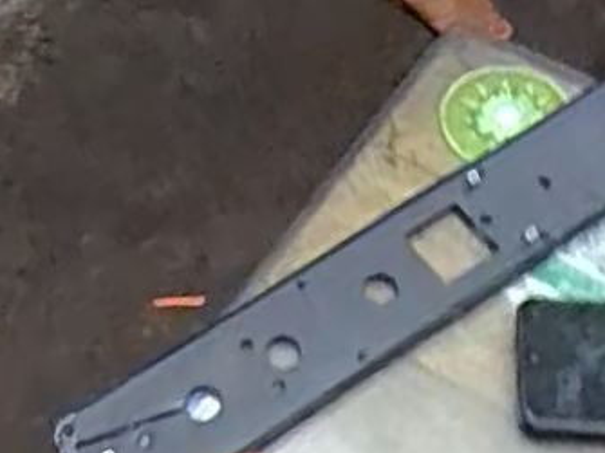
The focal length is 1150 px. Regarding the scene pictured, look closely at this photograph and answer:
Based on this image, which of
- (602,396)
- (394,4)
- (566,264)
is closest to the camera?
(602,396)

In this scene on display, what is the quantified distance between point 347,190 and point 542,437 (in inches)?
7.46

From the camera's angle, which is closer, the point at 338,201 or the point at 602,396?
the point at 602,396

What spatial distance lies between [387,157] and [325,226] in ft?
0.241

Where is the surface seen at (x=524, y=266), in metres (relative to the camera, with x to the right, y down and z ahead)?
(0.127, 0.022, 0.665)

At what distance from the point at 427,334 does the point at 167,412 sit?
150mm

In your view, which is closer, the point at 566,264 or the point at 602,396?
the point at 602,396

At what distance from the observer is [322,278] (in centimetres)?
65.6

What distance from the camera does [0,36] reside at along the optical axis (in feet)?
6.546

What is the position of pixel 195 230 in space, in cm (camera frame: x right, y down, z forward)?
(-15.6, 0.5, 168.4)

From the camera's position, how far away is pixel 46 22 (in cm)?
204.9

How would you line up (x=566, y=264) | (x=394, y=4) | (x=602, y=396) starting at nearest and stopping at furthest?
(x=602, y=396) < (x=566, y=264) < (x=394, y=4)

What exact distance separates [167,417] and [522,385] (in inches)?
7.43

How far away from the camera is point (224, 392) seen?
62.2cm

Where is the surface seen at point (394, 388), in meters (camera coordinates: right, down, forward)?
(0.049, 0.087, 0.625)

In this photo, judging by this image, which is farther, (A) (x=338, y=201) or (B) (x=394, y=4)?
(B) (x=394, y=4)

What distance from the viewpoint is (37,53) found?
195.7cm

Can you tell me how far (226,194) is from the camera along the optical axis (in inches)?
67.05

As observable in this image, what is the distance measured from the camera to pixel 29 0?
206.1 centimetres

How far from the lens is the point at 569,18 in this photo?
2.087 meters

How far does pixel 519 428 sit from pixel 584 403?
0.117 ft

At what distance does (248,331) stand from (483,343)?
128 mm

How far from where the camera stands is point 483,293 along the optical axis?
658 mm
